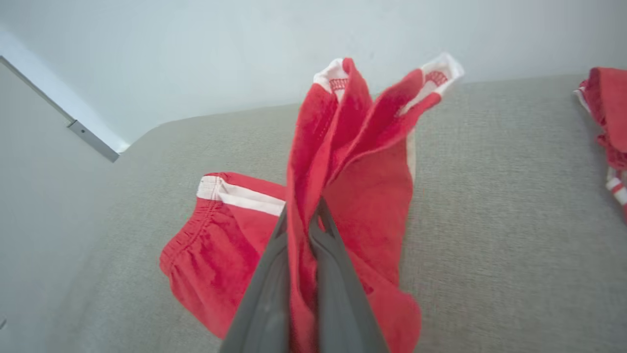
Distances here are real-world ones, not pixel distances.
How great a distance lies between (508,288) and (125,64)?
978mm

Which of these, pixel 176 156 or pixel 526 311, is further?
pixel 176 156

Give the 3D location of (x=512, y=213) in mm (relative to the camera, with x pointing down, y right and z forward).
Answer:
(14, 159, 190)

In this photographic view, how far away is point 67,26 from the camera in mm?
644

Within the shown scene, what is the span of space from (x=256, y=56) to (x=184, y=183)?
36.2 cm

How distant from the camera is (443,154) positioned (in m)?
0.25

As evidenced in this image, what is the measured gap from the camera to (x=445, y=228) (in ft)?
0.65

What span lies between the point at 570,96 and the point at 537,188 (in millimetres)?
158

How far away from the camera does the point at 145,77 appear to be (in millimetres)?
703

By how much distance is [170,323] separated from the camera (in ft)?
0.76

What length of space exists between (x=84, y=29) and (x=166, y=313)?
864mm

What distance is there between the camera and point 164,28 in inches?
22.13

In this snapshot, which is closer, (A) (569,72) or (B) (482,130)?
(B) (482,130)

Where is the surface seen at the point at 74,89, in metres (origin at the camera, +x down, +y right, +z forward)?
(-0.394, -0.894, 0.848)

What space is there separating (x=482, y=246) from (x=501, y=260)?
0.01 meters

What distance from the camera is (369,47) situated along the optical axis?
463 millimetres

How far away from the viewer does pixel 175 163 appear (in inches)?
16.05

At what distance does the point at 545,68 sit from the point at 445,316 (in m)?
0.49

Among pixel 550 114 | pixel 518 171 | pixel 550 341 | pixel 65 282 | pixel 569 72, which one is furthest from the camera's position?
pixel 569 72

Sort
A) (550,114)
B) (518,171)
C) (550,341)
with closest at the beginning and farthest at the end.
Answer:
(550,341)
(518,171)
(550,114)

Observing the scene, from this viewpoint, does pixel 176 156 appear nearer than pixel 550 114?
No

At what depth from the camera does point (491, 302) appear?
159 mm

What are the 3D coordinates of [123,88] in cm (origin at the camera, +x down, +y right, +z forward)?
(-35.2, -62.8, 76.5)
